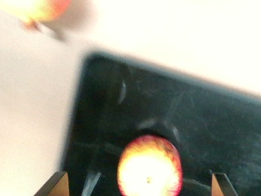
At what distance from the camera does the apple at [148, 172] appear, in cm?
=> 25 cm.
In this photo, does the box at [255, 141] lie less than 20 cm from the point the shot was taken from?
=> No.
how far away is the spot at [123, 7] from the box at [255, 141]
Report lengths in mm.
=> 227 mm.
